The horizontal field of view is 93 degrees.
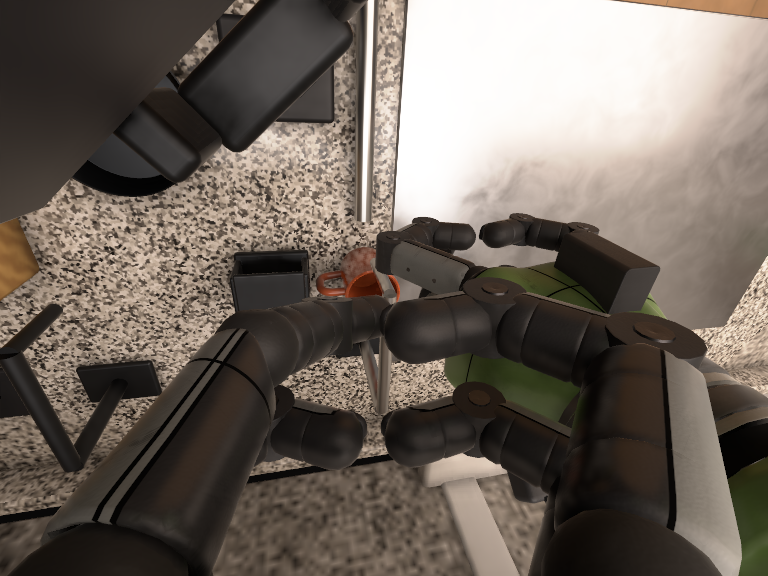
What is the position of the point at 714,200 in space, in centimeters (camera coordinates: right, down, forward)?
(57.1, -15.1, 63.1)

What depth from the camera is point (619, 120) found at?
522 millimetres

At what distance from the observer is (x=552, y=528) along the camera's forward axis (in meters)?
0.078

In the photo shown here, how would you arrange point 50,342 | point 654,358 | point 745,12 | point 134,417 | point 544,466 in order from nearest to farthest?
point 654,358, point 544,466, point 50,342, point 134,417, point 745,12

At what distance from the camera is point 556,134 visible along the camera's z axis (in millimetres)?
513

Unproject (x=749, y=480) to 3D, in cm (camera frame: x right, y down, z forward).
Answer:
(8.1, 4.3, 8.1)

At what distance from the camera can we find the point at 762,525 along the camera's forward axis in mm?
76

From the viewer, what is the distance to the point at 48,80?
0.075m

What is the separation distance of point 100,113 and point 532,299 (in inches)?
5.15

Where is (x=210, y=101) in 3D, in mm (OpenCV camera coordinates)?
(-95, -102, 200)

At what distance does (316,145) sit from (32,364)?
0.510m

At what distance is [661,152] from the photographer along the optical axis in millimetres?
562

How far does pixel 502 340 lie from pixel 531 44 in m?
0.502

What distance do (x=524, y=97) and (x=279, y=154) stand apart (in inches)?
12.85

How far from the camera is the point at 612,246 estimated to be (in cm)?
13.1

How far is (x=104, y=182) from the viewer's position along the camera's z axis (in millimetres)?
409

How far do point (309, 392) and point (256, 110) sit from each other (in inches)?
21.16

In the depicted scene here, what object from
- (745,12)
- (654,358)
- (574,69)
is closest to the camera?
(654,358)

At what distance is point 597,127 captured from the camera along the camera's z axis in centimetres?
52.1

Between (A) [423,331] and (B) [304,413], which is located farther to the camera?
(B) [304,413]

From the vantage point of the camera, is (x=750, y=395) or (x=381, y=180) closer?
(x=750, y=395)

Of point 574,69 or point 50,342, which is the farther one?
point 50,342

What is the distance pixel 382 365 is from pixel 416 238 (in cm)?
26.1
